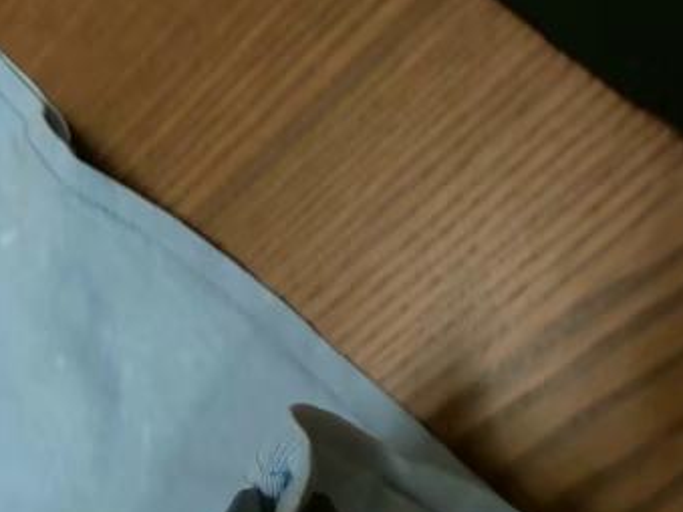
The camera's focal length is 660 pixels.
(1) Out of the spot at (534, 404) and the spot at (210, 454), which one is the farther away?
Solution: The spot at (210, 454)
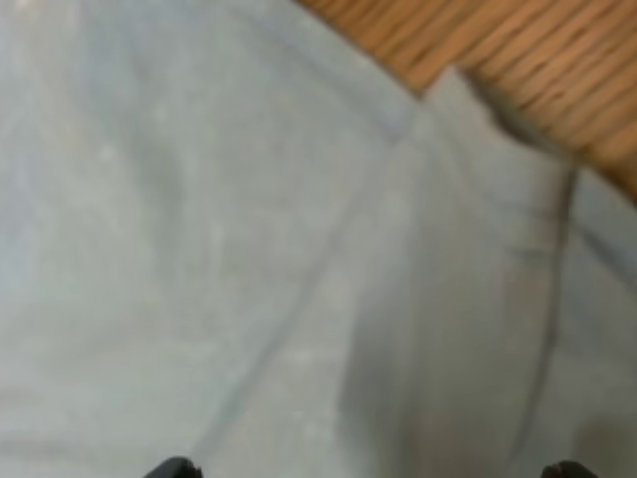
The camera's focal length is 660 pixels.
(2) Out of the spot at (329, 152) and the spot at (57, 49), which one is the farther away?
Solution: The spot at (57, 49)
